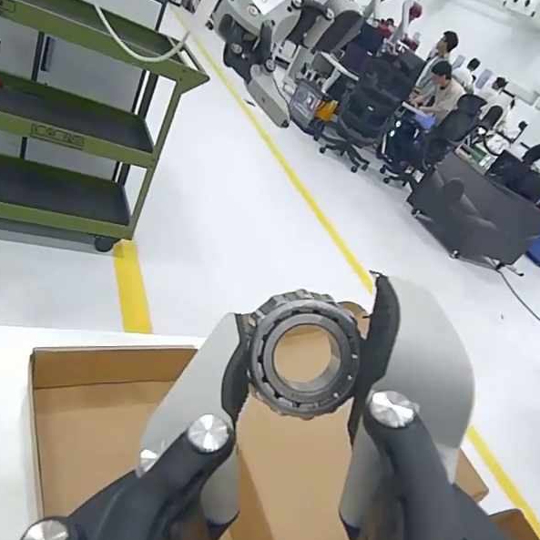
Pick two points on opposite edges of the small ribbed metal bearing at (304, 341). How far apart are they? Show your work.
Real span ~ 3.6 cm
Opposite edges: (303, 290), (306, 417)
Span in pixels = sqrt((306 - 303)**2 + (417 - 290)**2) = 127 px
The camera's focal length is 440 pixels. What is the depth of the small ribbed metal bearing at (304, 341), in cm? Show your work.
Distance from the camera = focal length * real span / span in pixels = 440 * 3.6 / 127 = 12.5 cm
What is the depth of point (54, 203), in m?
1.54
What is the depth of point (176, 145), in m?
2.63
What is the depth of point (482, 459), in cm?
184.4
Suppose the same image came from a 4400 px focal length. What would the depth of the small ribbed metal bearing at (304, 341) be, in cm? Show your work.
Distance from the camera = focal length * real span / span in pixels = 4400 * 3.6 / 127 = 124.7 cm
